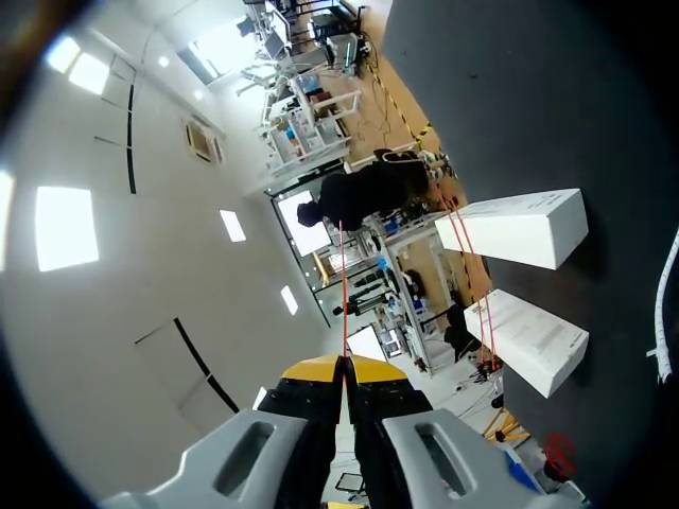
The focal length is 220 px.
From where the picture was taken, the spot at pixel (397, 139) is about 2.21 m away.
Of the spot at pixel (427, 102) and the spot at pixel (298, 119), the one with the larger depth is the spot at pixel (298, 119).
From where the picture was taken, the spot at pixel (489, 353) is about 2.00 m away.
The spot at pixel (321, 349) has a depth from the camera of 5.26 m.
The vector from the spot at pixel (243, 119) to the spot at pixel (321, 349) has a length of 5.91 m.
